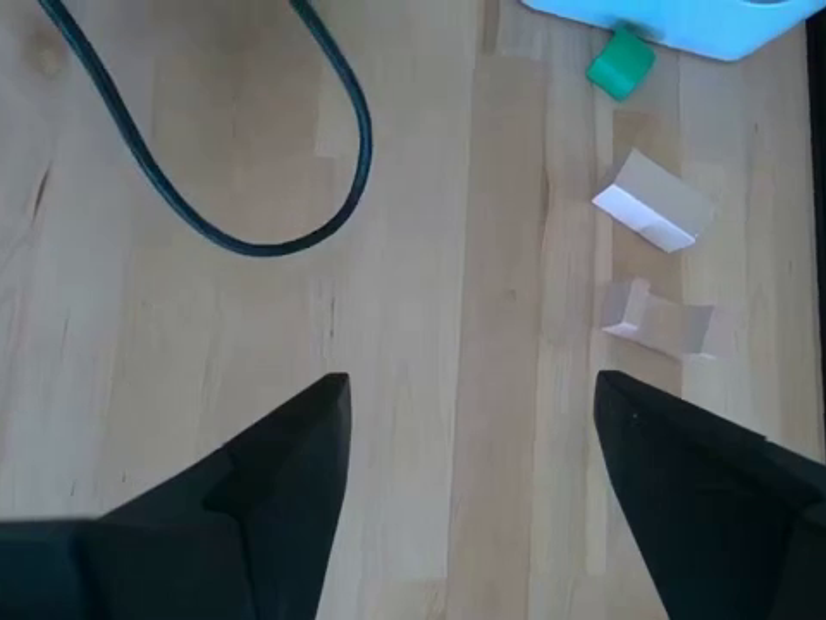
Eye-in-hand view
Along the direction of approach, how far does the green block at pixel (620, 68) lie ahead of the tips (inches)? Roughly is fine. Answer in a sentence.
The green block at pixel (620, 68) lies ahead of the gripper tips, along the gripper axis, by 11 in.
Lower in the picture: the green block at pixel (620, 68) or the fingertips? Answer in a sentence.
In the picture, the fingertips appear lower than the green block at pixel (620, 68).
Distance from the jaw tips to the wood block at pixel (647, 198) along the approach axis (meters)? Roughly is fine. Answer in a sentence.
Looking down the gripper's axis, the fingertips are behind the wood block at pixel (647, 198) by 0.23 m.
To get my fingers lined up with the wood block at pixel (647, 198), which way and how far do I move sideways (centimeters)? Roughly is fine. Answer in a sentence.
In the left-right direction, the wood block at pixel (647, 198) is displaced from the claw by 12 cm right.
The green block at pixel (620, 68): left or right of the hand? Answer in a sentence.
Measured against the claw, the green block at pixel (620, 68) lies right.
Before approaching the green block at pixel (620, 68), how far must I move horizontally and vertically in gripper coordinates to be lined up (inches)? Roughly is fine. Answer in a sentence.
It's 5 in right and 3 in up in the gripper's frame.
